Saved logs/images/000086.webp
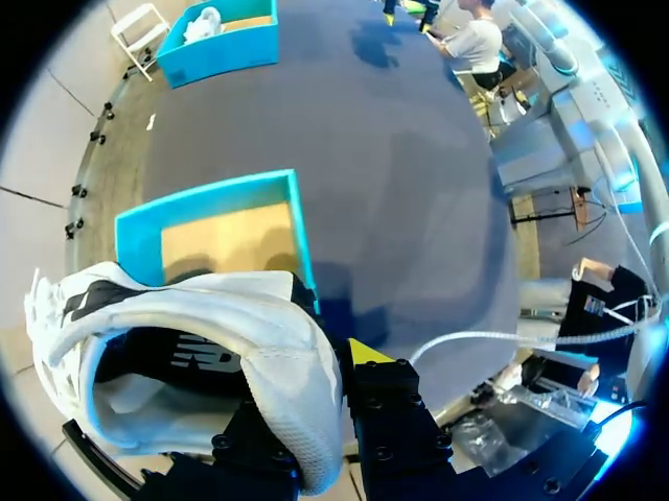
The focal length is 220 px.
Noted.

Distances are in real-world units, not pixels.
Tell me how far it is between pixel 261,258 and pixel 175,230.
~7.6 in
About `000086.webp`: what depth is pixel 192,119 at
~14.4 in
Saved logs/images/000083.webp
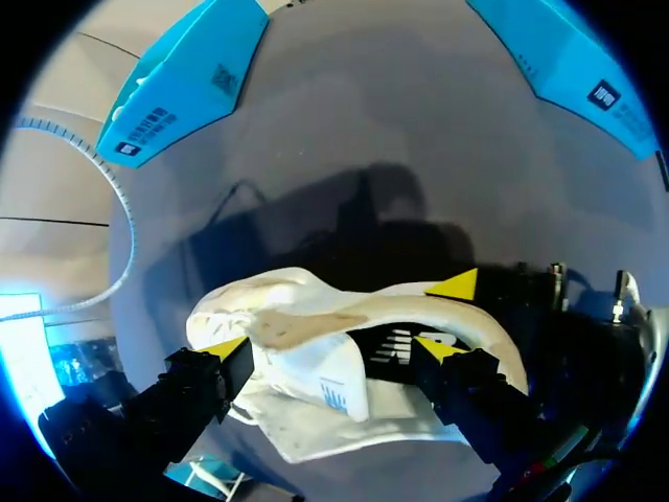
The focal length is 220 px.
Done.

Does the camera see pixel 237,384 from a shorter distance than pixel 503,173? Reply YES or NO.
YES
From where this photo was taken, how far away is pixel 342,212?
~7.7 in
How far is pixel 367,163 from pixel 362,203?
~1.5 in
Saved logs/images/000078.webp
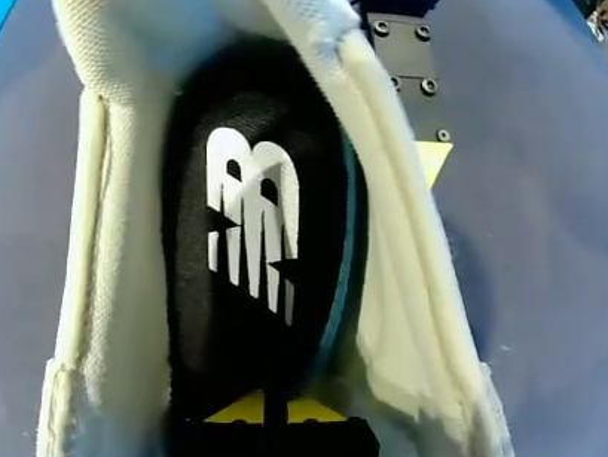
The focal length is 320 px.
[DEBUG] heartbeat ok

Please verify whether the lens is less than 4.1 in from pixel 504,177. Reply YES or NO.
NO
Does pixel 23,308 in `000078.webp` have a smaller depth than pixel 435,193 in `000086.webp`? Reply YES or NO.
YES
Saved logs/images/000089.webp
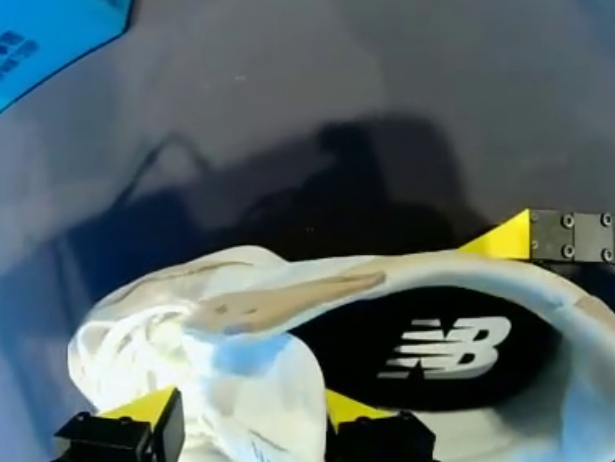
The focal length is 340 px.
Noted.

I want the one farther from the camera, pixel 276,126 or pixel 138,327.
Pixel 276,126
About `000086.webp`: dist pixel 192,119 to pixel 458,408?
~96.3 in
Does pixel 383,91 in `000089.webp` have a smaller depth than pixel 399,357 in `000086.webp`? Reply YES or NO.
YES
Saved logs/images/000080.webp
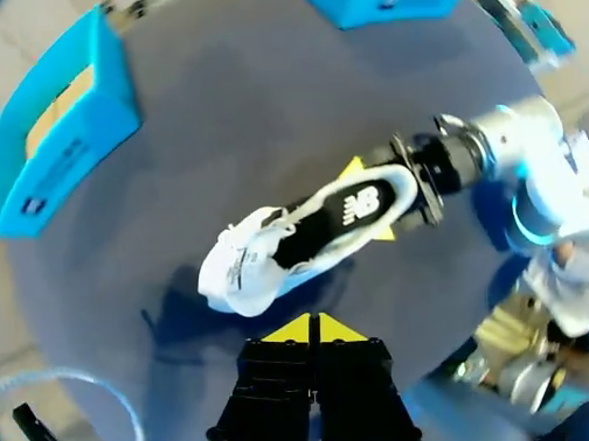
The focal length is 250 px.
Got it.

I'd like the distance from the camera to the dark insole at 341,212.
~12.3 in
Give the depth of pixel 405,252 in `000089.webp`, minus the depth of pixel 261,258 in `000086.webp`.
-8.0 in
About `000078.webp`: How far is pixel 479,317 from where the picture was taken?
~5.0 in
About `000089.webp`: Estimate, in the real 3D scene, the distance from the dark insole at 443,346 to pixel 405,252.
~2.5 in
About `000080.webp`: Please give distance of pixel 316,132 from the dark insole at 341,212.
~5.3 in
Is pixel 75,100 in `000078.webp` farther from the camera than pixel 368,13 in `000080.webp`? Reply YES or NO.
NO
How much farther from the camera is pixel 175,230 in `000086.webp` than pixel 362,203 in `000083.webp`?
6.4 in
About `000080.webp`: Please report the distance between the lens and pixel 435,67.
~15.0 in
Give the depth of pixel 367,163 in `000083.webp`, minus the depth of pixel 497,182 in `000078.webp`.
2.1 in
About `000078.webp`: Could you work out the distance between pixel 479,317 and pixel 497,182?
~2.6 in
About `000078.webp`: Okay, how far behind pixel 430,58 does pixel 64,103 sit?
~2.7 in
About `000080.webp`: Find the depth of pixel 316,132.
~14.0 in
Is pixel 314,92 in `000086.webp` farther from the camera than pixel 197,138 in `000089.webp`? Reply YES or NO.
YES
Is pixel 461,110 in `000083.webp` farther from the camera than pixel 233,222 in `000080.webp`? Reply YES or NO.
NO
